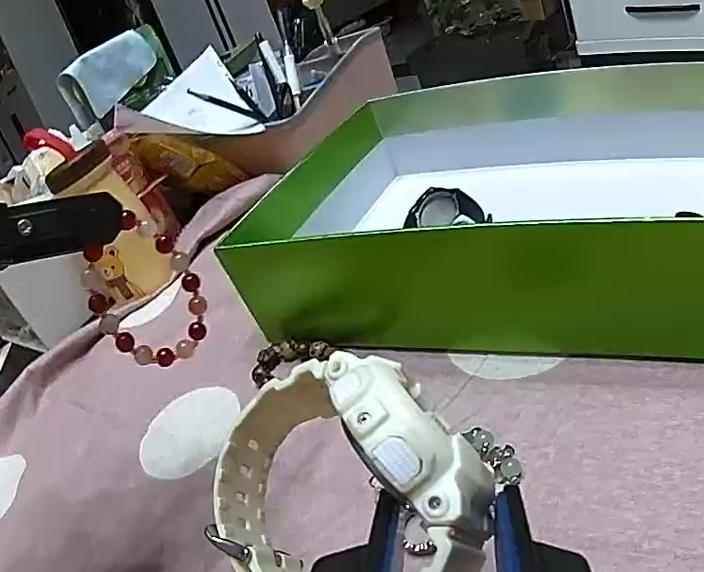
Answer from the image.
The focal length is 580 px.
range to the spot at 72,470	33.8 centimeters
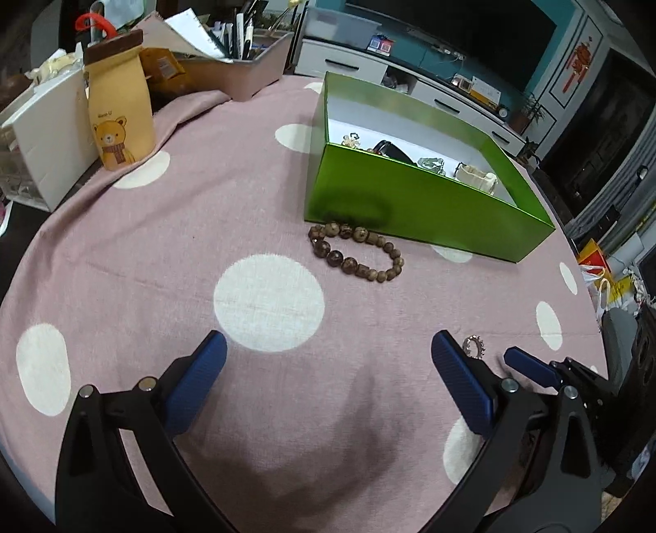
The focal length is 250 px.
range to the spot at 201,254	16.0 centimeters
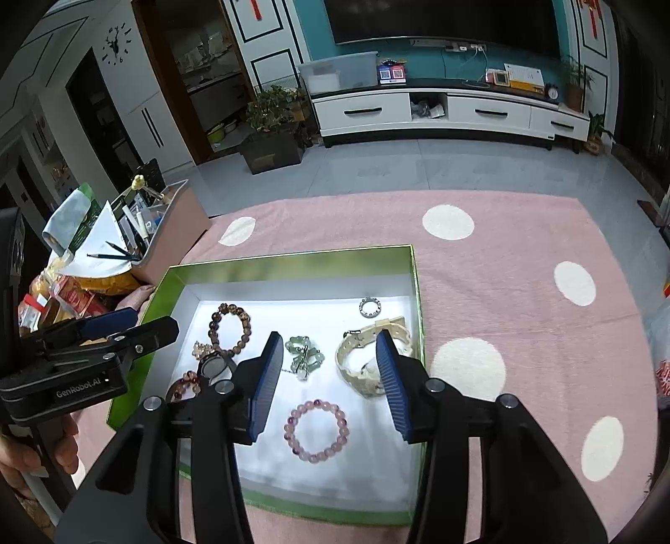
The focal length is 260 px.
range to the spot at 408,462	15.5 centimeters
